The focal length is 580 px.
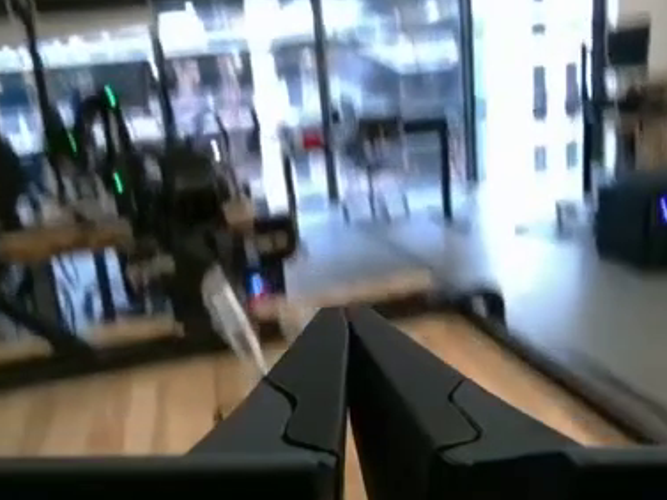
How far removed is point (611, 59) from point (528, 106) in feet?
3.870

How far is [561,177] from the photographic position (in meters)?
5.132

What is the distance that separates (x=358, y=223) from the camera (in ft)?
15.096

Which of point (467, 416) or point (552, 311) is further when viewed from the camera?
point (552, 311)

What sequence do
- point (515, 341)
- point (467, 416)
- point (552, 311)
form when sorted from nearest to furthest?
point (467, 416)
point (515, 341)
point (552, 311)

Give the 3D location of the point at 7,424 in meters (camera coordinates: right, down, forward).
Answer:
(-0.360, 0.194, 0.619)

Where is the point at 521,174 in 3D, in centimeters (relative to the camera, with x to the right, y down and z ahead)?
(161.3, -66.0, 508.5)

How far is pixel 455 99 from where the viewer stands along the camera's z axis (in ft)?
15.764

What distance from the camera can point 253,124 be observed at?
437.7cm

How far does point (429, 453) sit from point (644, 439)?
0.534 m

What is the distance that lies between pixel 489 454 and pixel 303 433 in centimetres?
1.9

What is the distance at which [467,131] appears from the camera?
16.048 ft

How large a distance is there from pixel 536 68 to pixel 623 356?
321.7 centimetres

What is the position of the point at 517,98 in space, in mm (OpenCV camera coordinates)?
(1531, -1274, 4897)

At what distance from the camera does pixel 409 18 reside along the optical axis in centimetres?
454.5

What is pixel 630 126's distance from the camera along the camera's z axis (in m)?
3.651

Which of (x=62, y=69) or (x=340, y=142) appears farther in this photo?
(x=340, y=142)

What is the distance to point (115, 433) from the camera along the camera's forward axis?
0.591 m

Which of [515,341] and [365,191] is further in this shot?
[365,191]

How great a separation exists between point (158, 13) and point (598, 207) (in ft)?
10.469

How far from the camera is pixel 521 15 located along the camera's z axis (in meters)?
4.725

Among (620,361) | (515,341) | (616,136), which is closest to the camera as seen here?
(515,341)

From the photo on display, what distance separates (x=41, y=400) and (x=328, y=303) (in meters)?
0.403
